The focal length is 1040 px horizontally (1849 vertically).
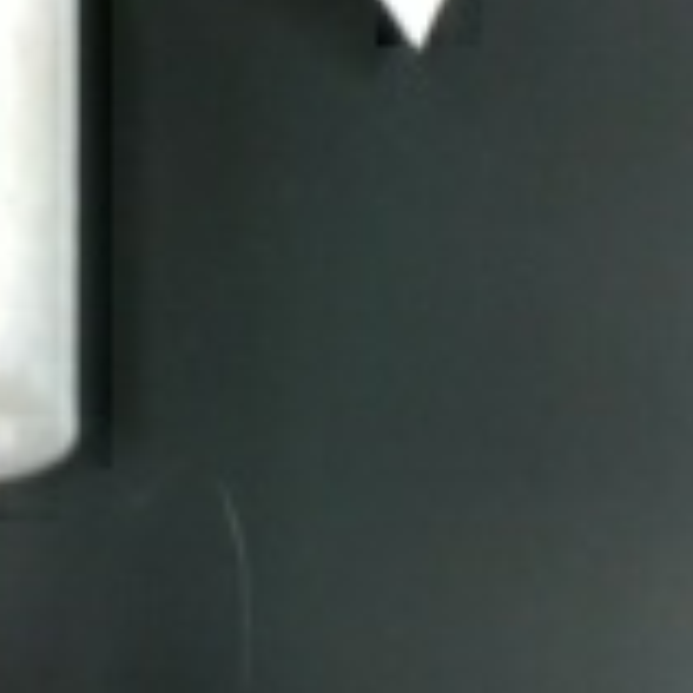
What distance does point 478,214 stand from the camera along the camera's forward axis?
0.180 m

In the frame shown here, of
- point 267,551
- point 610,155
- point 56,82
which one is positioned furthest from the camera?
point 610,155

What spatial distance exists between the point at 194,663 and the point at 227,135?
0.050 metres

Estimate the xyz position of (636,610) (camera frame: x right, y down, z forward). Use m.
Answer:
(0.046, 0.024, 0.175)

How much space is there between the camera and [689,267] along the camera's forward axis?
18.5cm

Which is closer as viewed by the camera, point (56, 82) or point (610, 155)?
point (56, 82)

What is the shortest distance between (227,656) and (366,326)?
3.8 centimetres

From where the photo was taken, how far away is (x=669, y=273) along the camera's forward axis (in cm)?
18.5

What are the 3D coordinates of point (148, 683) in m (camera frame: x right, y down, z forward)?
(-0.031, 0.029, 0.160)

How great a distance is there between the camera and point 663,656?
0.174m

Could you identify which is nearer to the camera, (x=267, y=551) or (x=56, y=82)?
(x=56, y=82)

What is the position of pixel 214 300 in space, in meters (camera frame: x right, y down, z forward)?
(-0.022, -0.004, 0.170)

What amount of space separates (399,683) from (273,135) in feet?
0.180

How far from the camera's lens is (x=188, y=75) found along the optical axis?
6.91 inches

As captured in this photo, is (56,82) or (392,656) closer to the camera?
(56,82)

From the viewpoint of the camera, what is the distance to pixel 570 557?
0.174 m

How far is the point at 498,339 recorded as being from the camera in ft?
0.583

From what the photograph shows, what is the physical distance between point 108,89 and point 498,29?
0.224ft

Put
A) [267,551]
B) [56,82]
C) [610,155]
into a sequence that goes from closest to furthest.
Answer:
[56,82] → [267,551] → [610,155]

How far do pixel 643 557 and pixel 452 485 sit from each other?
3.1cm

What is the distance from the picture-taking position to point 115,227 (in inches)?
6.68

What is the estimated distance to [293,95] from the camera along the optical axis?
17.8cm
